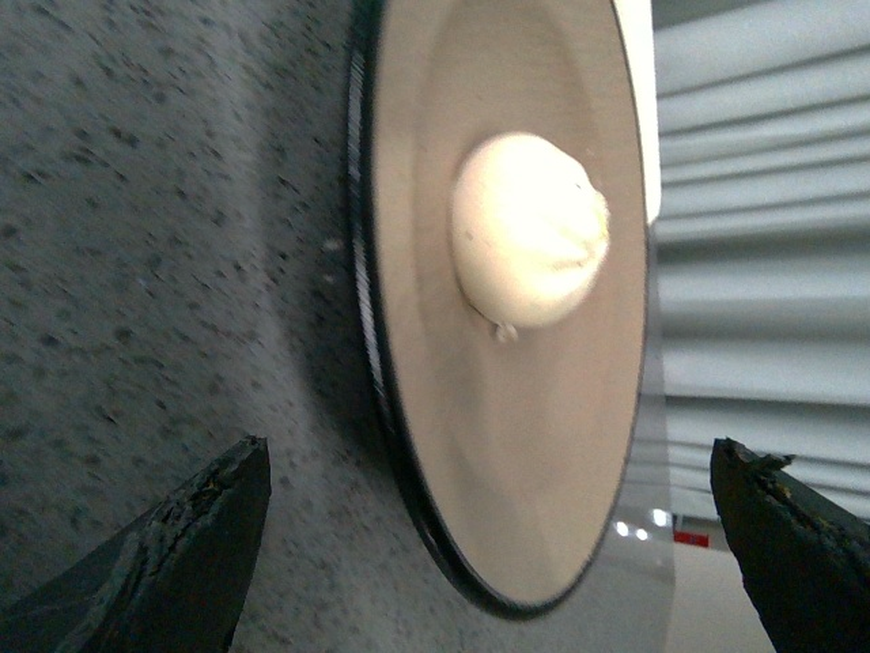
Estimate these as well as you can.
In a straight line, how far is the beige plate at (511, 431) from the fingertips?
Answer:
About 8.8 centimetres straight-line.
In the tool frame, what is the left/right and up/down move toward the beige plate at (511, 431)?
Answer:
Shift 1.8 centimetres to the right and 5.2 centimetres down.
